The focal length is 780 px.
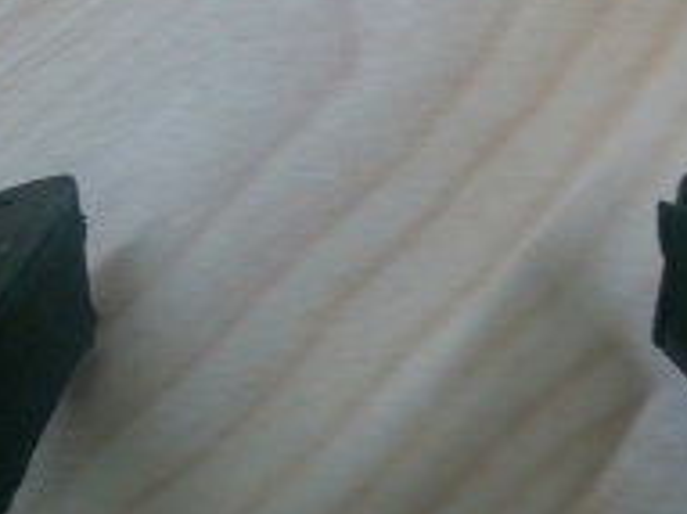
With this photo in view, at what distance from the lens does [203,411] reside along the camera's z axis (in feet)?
0.34

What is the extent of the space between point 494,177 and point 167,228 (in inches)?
1.86

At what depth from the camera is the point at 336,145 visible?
0.11 meters

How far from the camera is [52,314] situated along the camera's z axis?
82mm

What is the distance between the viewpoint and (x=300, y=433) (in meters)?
0.10

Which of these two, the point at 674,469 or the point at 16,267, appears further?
the point at 674,469

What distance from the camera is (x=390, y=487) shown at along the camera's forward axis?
0.336 ft

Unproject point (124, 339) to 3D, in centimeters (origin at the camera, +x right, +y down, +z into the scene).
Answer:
(-2.9, 1.1, 10.4)

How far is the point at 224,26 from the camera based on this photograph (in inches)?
4.57

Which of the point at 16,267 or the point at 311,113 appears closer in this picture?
the point at 16,267

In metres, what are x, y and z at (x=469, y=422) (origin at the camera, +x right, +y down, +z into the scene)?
(0.017, 0.022, 0.105)

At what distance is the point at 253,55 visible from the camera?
0.378 feet

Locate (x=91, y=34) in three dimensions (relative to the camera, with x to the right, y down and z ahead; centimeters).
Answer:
(-3.8, -3.3, 11.5)

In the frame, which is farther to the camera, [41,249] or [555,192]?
[555,192]

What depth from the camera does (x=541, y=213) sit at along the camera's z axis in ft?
0.37

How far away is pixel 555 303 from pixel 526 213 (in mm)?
13

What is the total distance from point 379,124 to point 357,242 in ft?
0.06

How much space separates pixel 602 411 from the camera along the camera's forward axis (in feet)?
0.35

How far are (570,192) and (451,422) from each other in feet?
0.12

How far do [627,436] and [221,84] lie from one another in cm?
7.5

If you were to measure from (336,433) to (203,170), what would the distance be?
0.134 feet
